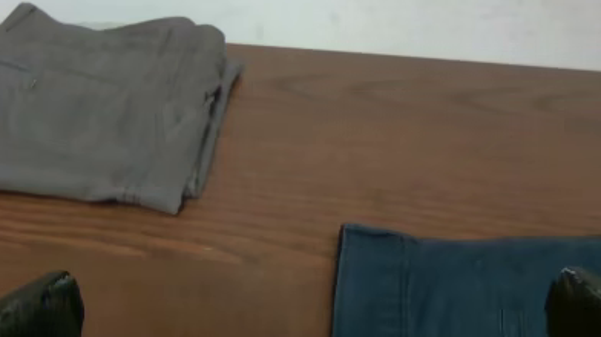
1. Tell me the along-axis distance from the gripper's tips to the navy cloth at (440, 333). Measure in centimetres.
12.9 centimetres
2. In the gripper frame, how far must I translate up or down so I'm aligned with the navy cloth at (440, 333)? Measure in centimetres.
16.0 centimetres down
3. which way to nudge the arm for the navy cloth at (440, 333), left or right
Right
